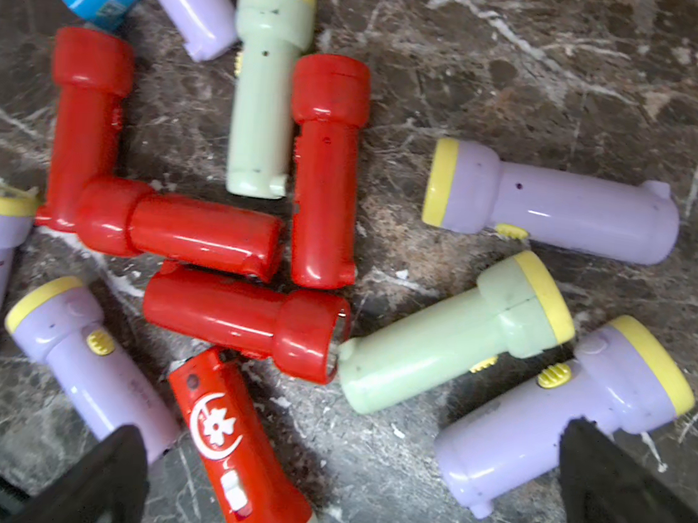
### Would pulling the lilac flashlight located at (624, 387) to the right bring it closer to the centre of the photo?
No.

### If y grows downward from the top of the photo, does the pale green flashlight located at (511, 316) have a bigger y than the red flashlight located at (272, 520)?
No.

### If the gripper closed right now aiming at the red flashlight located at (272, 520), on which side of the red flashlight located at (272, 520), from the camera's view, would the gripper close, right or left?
Right.

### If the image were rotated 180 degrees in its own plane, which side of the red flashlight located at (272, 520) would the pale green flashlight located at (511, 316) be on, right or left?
Left.

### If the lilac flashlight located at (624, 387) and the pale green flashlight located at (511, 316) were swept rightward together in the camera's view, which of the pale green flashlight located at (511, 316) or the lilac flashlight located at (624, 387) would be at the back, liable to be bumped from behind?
The pale green flashlight.

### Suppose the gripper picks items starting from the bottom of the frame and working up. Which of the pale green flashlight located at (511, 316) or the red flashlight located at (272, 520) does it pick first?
The red flashlight.

